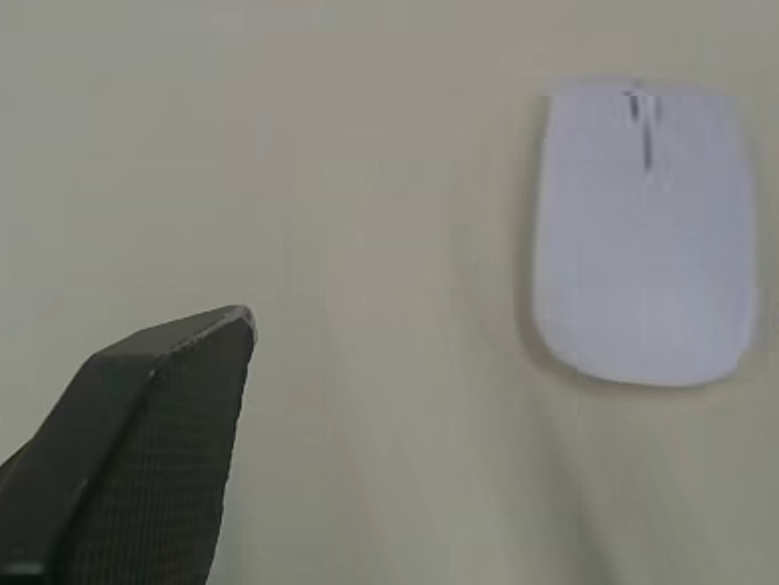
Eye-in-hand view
Query: I'm about to grab the mouse located at 644,232. How wide is it in millimeters? Just the number.
Result: 56
